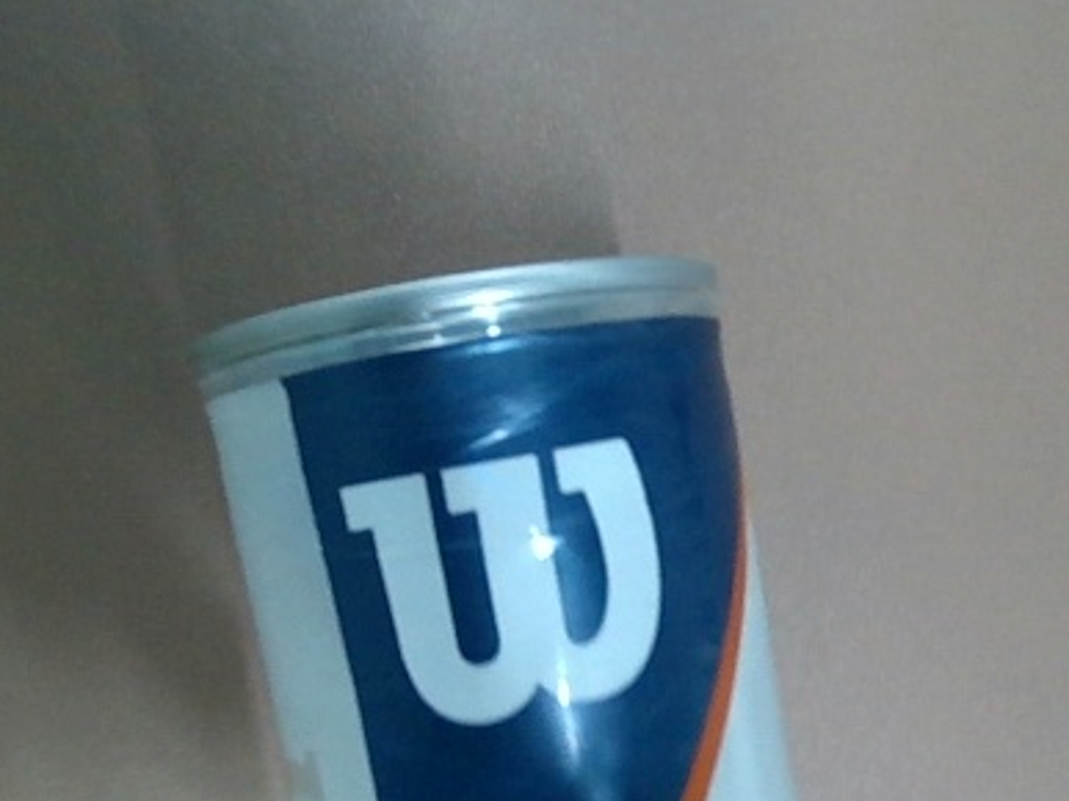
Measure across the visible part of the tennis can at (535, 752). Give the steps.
Real size ~ 6.1 cm
Endpoints: (294, 793), (777, 712)
Size in the image = sqrt((777 - 294)**2 + (793 - 712)**2) = 490 px
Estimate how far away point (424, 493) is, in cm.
11.8
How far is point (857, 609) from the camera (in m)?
0.216
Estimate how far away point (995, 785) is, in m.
0.227
